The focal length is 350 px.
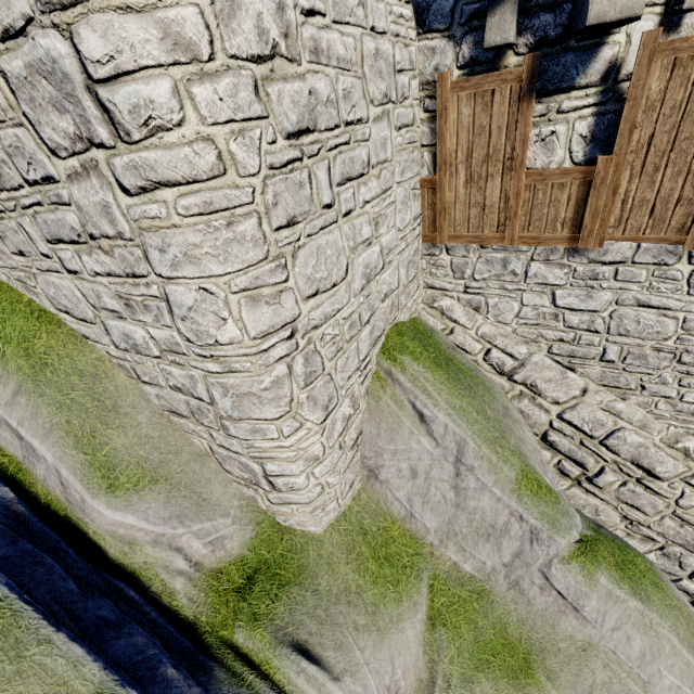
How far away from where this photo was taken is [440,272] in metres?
5.97

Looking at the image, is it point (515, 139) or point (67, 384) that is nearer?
point (67, 384)

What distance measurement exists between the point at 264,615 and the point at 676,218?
666 cm

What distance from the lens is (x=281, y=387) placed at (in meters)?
3.29

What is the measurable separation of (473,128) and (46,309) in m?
5.90

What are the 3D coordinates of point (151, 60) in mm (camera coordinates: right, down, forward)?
(-1061, -1555, 1882)

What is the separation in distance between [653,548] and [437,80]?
8.78 meters

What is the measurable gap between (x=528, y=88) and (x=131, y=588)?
23.5ft

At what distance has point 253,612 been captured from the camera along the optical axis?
386 centimetres

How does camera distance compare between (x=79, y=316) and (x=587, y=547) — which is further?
(x=587, y=547)

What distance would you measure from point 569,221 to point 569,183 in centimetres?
49

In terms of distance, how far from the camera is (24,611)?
2.73 m

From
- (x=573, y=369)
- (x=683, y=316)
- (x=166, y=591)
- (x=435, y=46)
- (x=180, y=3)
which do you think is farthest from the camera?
(x=573, y=369)

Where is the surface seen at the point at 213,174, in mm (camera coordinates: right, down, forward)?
(-876, -1131, 2270)

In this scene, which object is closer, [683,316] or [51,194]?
[51,194]

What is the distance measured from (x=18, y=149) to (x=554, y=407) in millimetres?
7464

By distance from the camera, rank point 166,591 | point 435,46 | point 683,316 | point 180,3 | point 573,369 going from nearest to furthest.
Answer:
point 180,3, point 166,591, point 435,46, point 683,316, point 573,369

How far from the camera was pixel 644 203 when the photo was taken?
4.21 metres

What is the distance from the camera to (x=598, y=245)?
4637mm

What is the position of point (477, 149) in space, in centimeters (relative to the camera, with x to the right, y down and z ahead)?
(178, -269, 471)

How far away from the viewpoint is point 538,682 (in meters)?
4.45

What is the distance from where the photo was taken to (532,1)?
3750 millimetres

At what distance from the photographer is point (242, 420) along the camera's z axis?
3.47 m
